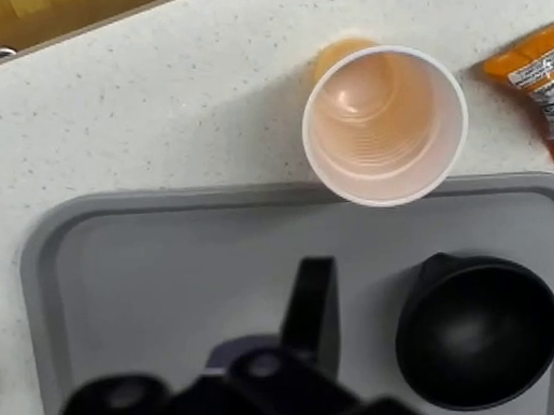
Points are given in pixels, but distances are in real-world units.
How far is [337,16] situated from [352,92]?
5.3 cm

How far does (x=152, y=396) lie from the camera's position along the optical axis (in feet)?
0.364

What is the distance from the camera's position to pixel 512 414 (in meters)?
0.649

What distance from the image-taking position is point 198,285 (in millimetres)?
585

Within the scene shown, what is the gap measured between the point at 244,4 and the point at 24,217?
8.14 inches

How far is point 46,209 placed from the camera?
0.560m

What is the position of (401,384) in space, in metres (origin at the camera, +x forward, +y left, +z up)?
(0.628, -0.101, -0.143)

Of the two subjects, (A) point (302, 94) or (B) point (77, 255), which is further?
(B) point (77, 255)

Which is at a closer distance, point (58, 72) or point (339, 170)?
point (339, 170)

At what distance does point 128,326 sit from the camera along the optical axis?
1.953 ft

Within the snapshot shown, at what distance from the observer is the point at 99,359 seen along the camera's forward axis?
605 millimetres

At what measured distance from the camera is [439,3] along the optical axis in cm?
51.8

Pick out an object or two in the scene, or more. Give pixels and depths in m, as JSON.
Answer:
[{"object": "black bowl", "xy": [478, 335], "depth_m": 0.591}, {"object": "grey tray", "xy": [190, 259], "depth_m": 0.578}]

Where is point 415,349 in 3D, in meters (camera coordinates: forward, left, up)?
(0.577, -0.103, -0.106)

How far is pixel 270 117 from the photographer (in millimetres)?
543

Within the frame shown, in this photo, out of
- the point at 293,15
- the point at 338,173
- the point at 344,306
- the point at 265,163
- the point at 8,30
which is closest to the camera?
the point at 338,173

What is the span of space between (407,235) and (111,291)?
0.216 meters

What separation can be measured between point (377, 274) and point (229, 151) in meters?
0.145
